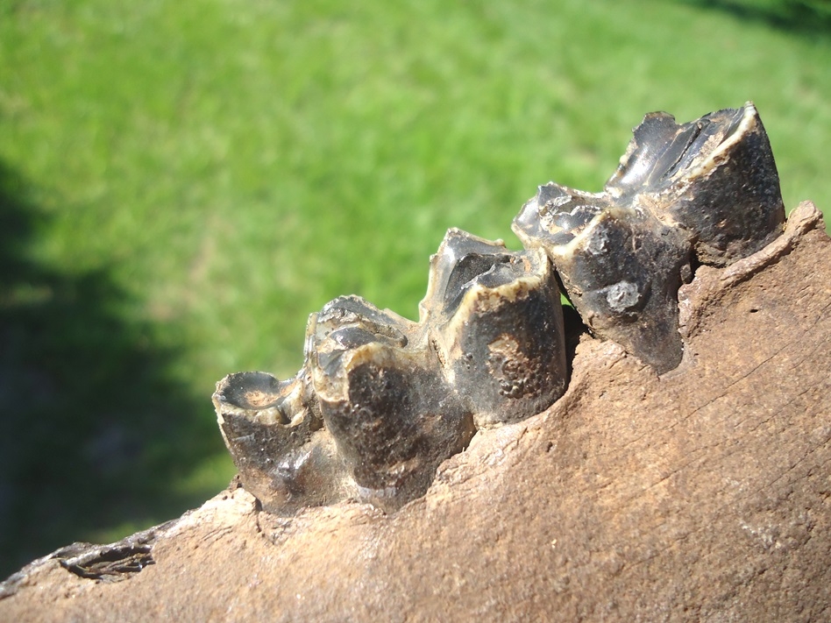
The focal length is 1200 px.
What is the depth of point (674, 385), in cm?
7.6
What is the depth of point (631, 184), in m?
0.078
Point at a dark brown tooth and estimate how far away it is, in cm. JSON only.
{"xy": [658, 223], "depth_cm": 7.5}
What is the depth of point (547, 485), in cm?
7.4
